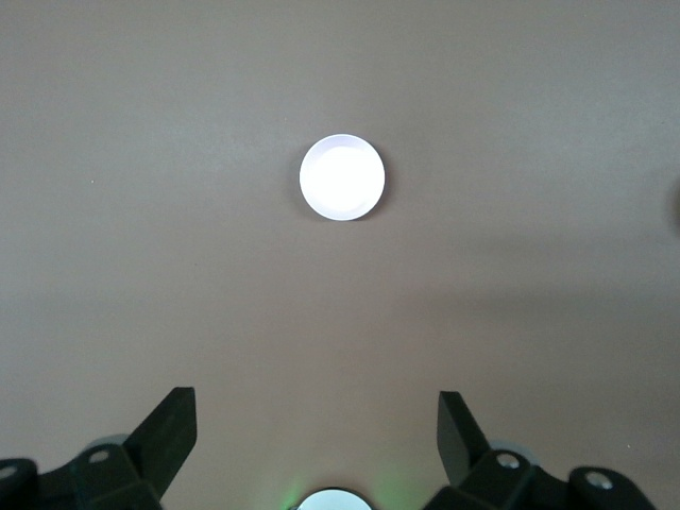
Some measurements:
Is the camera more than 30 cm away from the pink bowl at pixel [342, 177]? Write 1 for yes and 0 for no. 1
